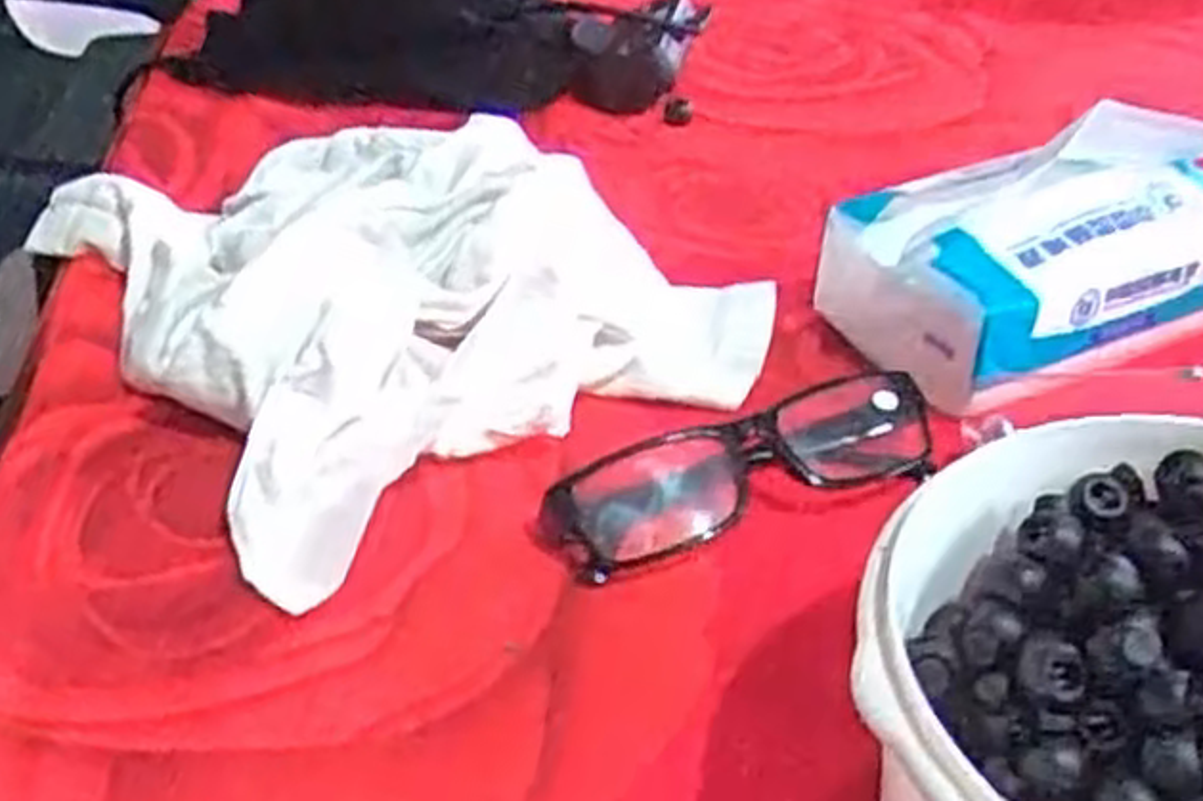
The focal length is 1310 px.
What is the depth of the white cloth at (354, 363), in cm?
51.2
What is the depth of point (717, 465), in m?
0.408
